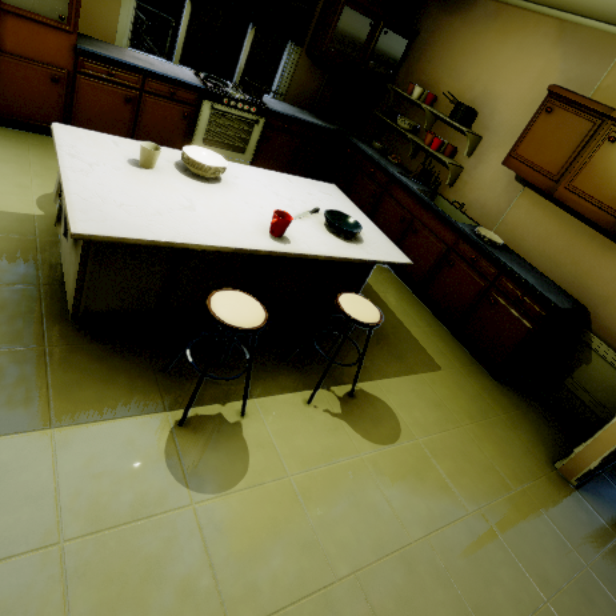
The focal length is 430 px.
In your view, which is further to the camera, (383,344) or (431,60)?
(431,60)

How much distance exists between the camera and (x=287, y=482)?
7.20 ft

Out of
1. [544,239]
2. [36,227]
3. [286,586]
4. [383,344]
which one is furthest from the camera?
[544,239]

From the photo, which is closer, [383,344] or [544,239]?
[383,344]

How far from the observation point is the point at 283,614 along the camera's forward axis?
68.6 inches

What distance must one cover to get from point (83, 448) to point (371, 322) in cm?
155

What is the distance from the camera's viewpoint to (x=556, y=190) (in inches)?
138

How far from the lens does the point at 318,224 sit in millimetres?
2813

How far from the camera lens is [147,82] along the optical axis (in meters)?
4.00

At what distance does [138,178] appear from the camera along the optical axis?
231cm

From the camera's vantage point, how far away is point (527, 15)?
4.02m

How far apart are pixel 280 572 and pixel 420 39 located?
5682 mm

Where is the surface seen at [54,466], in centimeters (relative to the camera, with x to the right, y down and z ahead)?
(-105, 65, 182)

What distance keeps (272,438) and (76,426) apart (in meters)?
0.95

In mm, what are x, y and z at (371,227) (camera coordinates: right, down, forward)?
(482, -617, 3190)

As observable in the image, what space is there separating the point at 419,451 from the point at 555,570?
93cm

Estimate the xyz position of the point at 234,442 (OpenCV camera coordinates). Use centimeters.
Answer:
(-38, 68, 225)

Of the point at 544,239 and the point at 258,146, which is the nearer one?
the point at 544,239

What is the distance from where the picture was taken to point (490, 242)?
3.87m

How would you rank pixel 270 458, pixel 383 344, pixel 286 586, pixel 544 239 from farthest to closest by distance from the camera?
pixel 544 239, pixel 383 344, pixel 270 458, pixel 286 586

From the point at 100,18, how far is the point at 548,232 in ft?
15.7

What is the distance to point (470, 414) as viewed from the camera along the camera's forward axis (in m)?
3.25

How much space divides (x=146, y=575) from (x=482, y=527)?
180cm
